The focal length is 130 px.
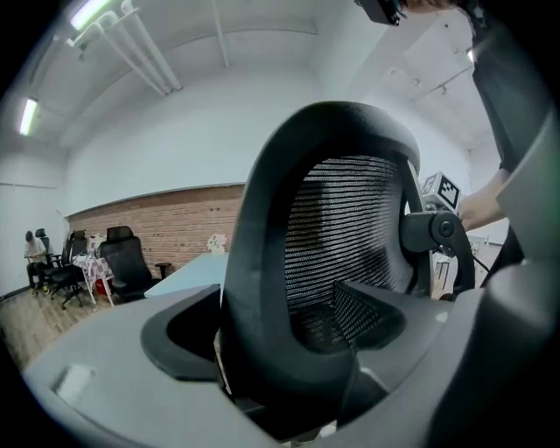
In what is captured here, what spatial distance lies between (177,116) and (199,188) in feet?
3.08

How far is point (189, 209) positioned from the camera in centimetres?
125.9

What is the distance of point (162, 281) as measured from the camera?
650mm

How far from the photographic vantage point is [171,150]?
3.518 feet

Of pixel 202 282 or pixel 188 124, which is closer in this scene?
pixel 202 282

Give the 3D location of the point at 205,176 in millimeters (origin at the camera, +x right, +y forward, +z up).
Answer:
(-725, 1139, 444)

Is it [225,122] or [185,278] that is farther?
[225,122]

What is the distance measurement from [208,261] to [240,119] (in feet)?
4.63

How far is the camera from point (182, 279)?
2.326 feet

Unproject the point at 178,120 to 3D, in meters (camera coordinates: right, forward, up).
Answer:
(-1.143, 1.044, 1.151)

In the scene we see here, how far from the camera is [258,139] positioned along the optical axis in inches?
45.41

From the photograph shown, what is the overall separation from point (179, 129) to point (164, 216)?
1.00 metres

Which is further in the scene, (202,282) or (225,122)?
(225,122)

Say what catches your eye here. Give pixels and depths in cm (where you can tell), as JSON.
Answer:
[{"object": "mesh", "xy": [351, 237]}, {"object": "brick wall", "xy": [176, 224], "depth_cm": 125.4}]

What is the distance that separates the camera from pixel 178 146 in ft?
3.54

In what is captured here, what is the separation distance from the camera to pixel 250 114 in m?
1.12

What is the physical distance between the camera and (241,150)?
114.9 centimetres

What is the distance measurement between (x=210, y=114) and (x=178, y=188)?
86.6 cm
